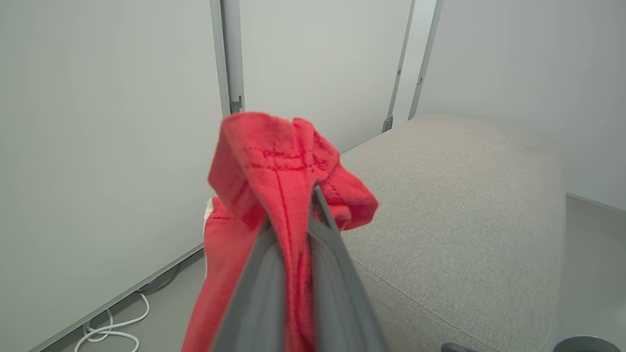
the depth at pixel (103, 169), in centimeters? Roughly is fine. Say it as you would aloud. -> Fifty centimetres.
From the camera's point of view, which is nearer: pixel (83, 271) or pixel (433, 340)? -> Pixel (433, 340).
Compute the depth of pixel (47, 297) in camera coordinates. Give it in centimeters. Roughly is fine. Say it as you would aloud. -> Forty-nine centimetres.
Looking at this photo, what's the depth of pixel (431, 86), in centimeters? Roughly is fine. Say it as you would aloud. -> One hundred thirty-two centimetres.
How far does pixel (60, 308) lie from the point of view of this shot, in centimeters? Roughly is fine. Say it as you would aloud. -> Fifty-one centimetres.
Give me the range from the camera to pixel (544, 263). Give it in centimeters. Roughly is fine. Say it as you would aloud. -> Forty-three centimetres.
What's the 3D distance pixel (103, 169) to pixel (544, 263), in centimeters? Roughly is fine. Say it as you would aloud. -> Eighty-four centimetres.
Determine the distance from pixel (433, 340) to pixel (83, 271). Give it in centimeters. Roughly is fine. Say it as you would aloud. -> Seventy centimetres.
